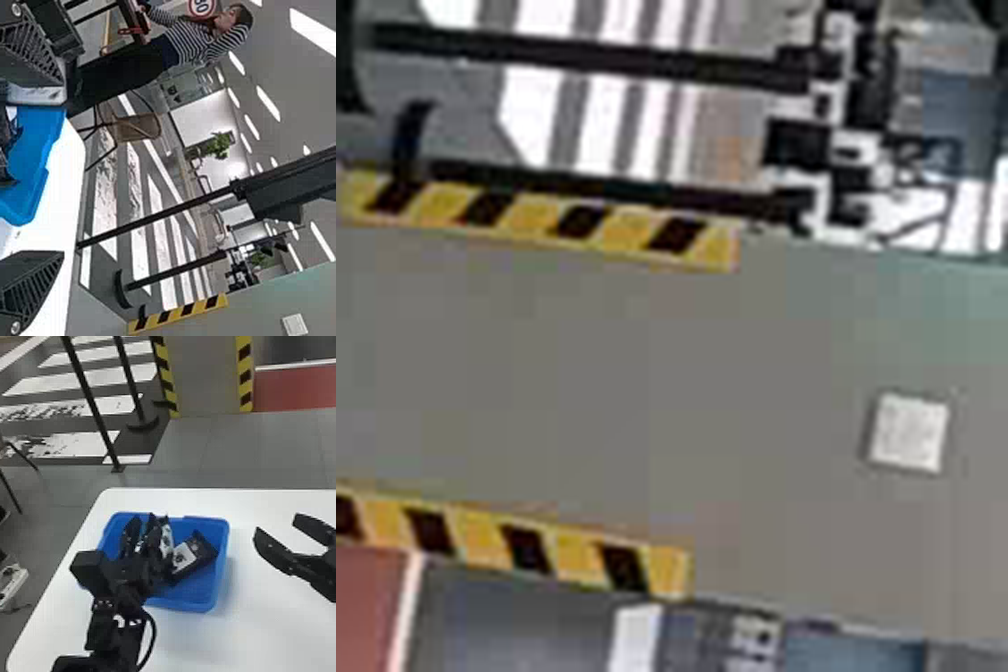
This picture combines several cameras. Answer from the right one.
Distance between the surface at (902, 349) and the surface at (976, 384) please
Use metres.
Straight line: 0.146 metres.
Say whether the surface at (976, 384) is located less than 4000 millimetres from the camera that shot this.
Yes.
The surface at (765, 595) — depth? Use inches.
85.7 inches.
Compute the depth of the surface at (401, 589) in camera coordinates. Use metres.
Estimated at 3.148 metres.
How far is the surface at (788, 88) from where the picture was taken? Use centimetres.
238.7 centimetres, roughly.
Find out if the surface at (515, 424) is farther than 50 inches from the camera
Yes.
